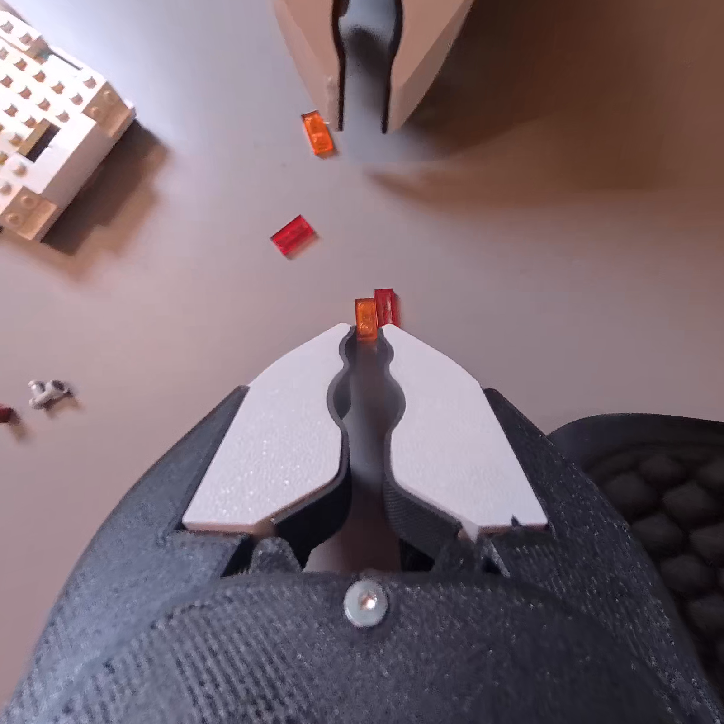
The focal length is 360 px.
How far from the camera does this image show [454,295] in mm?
148

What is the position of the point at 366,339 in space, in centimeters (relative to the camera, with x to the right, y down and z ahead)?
(0.2, -0.9, 14.5)

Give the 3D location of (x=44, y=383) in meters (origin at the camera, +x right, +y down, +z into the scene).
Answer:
(-0.121, 0.008, 0.142)

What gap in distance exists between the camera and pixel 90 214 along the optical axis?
14.7cm

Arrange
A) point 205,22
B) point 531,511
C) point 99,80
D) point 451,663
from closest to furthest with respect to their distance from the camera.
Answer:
point 451,663
point 531,511
point 99,80
point 205,22

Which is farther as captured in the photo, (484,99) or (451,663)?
(484,99)

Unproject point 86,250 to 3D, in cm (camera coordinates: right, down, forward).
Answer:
(-11.0, -4.5, 14.6)

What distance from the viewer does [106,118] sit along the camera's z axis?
13.7cm

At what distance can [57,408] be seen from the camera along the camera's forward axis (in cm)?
14.2

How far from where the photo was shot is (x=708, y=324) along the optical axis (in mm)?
149

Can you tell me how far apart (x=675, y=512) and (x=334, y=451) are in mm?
126

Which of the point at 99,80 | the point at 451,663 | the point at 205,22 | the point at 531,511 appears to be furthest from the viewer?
the point at 205,22

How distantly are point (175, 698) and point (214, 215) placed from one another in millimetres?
150

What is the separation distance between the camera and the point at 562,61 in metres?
0.156

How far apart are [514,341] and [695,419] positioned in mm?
72

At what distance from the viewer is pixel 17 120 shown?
0.424 ft

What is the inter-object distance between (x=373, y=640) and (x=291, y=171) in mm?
158

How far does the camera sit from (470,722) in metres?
0.041

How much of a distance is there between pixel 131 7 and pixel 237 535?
0.217m

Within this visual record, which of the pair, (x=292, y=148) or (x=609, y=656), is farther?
(x=292, y=148)

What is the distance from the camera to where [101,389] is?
143 mm

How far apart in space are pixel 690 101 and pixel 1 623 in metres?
0.346
